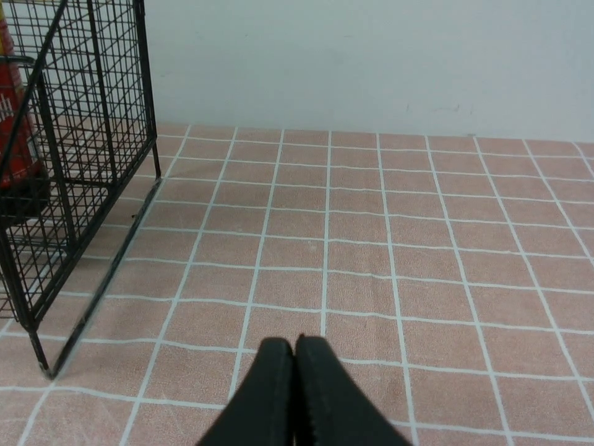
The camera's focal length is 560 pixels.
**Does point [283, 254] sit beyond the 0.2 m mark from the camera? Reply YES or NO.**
YES

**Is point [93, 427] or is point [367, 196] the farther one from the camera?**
point [367, 196]

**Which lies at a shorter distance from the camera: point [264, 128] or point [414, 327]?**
point [414, 327]

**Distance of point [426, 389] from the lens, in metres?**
0.302 m

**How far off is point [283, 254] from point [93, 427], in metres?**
0.173 m

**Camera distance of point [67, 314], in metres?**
0.326 m

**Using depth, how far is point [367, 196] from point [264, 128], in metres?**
0.155 m

